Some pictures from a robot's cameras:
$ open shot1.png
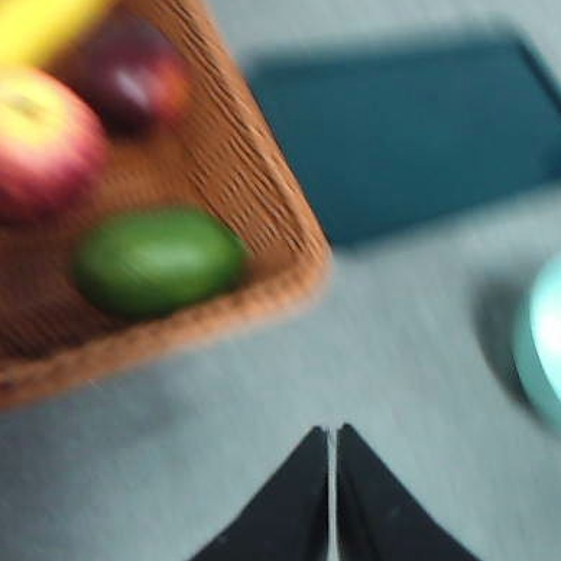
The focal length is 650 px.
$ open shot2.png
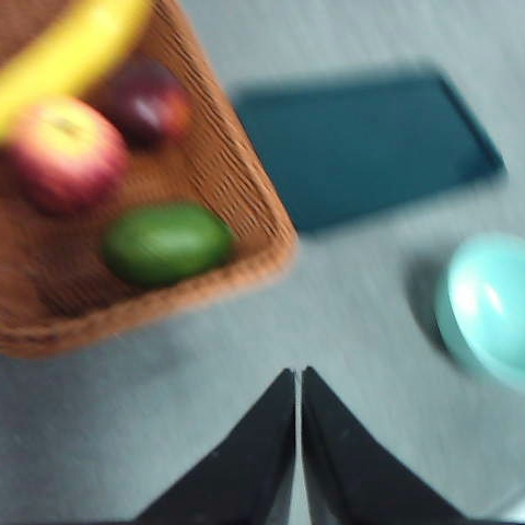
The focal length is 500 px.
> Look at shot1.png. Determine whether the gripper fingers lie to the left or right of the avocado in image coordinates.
right
